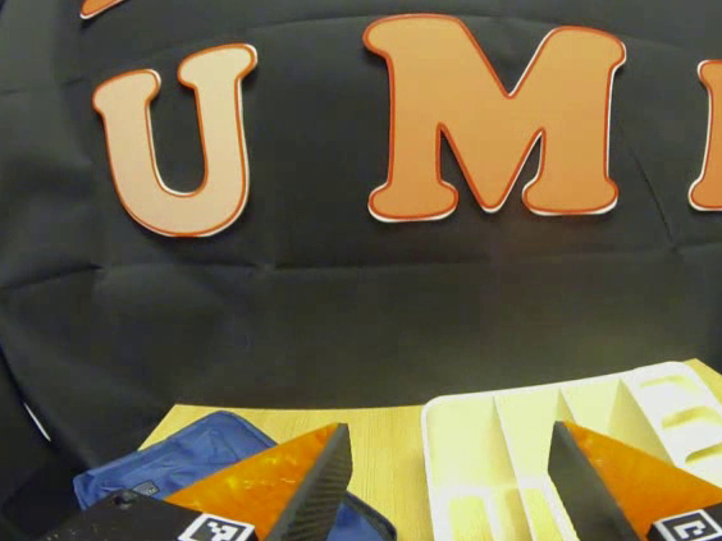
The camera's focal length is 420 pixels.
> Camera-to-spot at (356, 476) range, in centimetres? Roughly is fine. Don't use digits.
fifty-six centimetres
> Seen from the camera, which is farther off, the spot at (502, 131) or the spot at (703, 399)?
the spot at (502, 131)
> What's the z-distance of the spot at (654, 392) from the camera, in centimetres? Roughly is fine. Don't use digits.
thirty-nine centimetres
